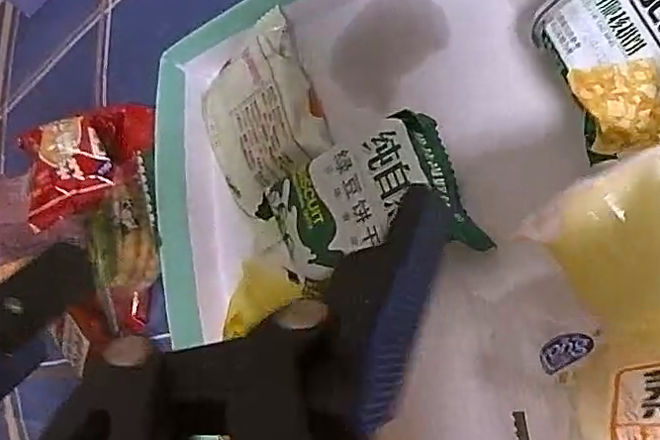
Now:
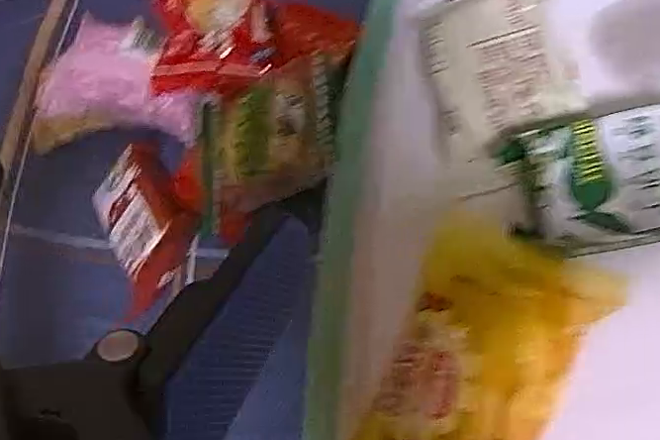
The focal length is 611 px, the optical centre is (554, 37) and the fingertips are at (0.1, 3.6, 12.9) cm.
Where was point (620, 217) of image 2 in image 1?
[345, 253]
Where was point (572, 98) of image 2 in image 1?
[312, 139]
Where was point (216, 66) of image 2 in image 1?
[75, 190]
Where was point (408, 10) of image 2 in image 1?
[193, 92]
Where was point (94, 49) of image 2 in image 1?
[2, 202]
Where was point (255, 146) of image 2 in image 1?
[111, 252]
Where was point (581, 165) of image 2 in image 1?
[308, 209]
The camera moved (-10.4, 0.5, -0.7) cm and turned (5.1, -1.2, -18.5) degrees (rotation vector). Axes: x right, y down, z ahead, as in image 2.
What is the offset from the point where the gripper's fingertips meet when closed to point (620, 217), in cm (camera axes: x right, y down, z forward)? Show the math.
Same point in image 1: (345, 253)
Lens distortion: too large to triangulate
Estimated depth ≈ 18.1 cm
Right of the camera ≈ 2.0 cm
Down from the camera ≈ 5.5 cm
From the fingertips = (right, down, depth) - fingertips = (2.0, 5.5, 18.1) - (0.1, 3.6, 12.9) = (1.9, 1.9, 5.2) cm
Is that point where the fingertips would close? no
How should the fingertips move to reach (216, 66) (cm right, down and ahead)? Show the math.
Same point in image 1: (75, 190)
Lens distortion: too large to triangulate
Estimated depth ≈ 23.6 cm
Right of the camera ≈ -14.7 cm
Down from the camera ≈ 1.3 cm
From the fingertips = (right, down, depth) - fingertips = (-14.7, 1.3, 23.6) - (0.1, 3.6, 12.9) = (-14.8, -2.3, 10.7) cm
Is that point where the fingertips would close? no
